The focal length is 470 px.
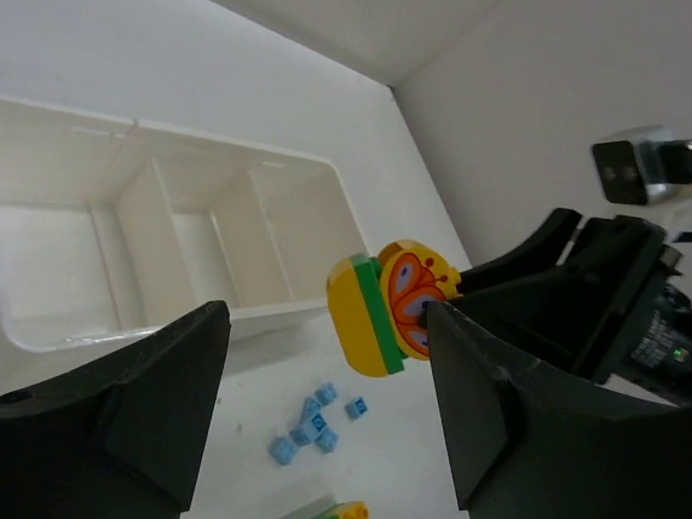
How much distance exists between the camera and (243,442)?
0.362 meters

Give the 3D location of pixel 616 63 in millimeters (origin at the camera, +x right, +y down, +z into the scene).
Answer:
(422, -306, 725)

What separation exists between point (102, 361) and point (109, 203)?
1.005 ft

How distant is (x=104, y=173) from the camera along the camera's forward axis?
0.331 metres

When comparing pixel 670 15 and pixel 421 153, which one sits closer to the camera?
pixel 670 15

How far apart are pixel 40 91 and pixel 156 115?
98 mm

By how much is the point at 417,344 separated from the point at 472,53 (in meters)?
0.782

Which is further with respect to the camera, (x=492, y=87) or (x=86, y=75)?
(x=492, y=87)

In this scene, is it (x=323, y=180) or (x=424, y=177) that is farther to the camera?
(x=424, y=177)

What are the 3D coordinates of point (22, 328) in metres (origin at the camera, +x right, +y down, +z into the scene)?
(-0.197, 0.042, 0.287)

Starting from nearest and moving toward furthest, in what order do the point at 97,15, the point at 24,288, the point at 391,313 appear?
the point at 391,313, the point at 24,288, the point at 97,15

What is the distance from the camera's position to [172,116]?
0.462m

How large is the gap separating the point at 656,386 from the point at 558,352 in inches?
3.16

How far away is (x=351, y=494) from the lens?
1.359ft

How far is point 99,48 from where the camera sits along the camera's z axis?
17.09 inches

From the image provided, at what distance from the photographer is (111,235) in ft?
1.168

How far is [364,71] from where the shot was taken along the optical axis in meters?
0.890

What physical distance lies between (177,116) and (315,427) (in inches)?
12.73

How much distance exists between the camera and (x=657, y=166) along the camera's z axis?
10.01 inches

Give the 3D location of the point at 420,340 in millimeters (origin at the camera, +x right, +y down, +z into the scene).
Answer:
(40, 43, 252)

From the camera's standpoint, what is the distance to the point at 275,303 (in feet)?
1.255

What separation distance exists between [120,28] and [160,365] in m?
0.482

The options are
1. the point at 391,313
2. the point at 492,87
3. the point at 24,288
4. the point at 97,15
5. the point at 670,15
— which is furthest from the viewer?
the point at 492,87
